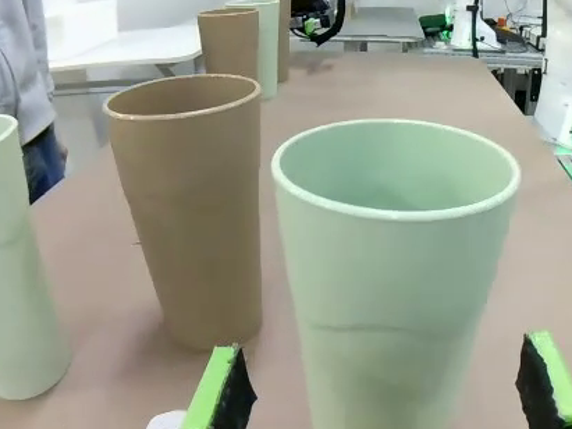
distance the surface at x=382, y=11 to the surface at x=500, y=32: 80.3 centimetres
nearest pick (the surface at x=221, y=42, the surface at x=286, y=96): the surface at x=221, y=42
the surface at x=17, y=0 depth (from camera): 66.5 centimetres
